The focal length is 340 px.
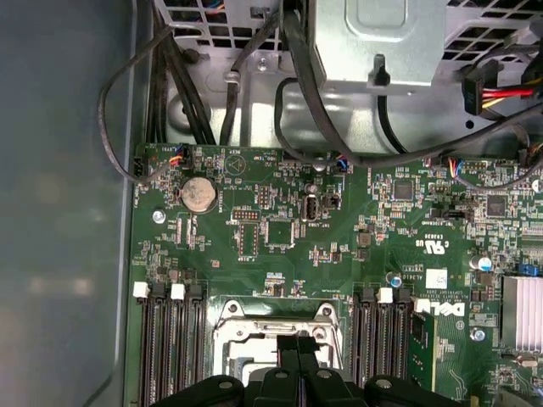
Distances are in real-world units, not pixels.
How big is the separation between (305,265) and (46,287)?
0.130m

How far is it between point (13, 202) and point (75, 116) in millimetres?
49

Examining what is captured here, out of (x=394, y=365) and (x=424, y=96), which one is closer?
(x=394, y=365)

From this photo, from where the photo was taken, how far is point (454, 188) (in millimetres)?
204

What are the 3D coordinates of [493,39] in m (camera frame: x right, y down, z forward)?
(0.125, -0.095, 0.186)

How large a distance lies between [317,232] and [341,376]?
0.104 meters

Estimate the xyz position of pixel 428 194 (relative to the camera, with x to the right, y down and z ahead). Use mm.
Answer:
(96, -8, 204)

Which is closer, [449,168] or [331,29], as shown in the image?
[331,29]

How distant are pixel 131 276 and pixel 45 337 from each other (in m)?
0.072

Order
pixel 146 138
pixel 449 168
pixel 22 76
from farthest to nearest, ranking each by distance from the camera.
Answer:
pixel 146 138
pixel 449 168
pixel 22 76

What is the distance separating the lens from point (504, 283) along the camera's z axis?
200mm

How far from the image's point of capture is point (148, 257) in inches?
7.86

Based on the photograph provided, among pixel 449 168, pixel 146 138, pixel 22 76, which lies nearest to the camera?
pixel 22 76

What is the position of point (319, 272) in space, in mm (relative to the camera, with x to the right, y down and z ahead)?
(29, 38, 201)

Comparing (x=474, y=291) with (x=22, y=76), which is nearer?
(x=22, y=76)

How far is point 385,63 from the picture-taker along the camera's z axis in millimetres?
122

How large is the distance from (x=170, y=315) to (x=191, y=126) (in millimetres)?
115

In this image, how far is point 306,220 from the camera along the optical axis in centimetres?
20.1

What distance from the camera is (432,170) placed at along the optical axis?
20.4 centimetres

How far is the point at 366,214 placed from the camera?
0.203m

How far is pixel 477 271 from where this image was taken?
20.3 cm

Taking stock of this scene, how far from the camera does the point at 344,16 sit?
0.401ft

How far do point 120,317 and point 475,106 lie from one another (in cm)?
22.5
